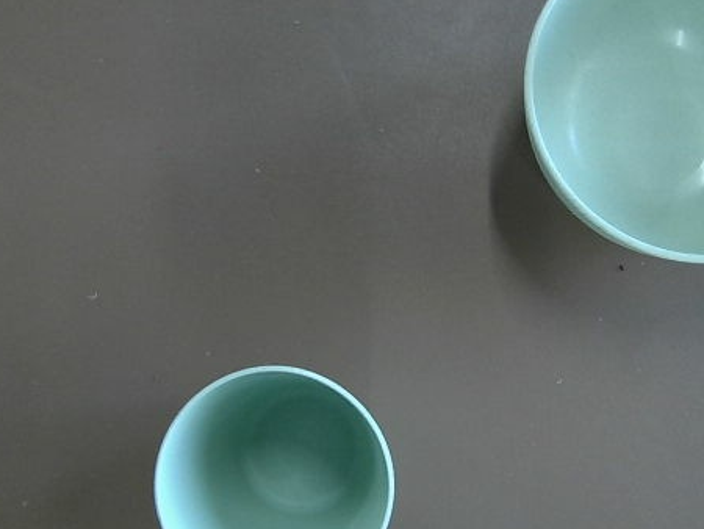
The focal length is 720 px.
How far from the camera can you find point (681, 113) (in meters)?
0.315

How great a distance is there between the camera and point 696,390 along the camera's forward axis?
0.311 meters

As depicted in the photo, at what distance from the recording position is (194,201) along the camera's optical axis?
33.2cm

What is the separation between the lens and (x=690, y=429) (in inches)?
12.19

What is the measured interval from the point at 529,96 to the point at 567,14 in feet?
0.142

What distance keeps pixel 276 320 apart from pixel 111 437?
0.087m

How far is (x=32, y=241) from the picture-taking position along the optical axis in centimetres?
33.4

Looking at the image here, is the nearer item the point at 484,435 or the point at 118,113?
the point at 484,435

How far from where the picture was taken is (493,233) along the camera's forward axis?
0.324m

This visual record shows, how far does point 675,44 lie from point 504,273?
0.412 feet

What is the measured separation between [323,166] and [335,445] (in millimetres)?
124

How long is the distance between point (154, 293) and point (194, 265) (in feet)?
0.071

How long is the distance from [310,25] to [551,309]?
17.0cm

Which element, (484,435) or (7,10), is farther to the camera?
(7,10)

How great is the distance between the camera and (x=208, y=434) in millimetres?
274

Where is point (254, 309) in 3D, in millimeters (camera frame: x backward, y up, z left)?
(-325, -20, 43)

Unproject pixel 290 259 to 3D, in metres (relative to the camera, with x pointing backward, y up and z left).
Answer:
(-0.327, 0.002, 0.027)

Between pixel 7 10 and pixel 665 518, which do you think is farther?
pixel 7 10

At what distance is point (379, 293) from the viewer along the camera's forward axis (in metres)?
0.323

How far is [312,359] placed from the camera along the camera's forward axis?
12.67 inches

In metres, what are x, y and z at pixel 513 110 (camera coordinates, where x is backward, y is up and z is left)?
(-0.329, 0.071, -0.074)
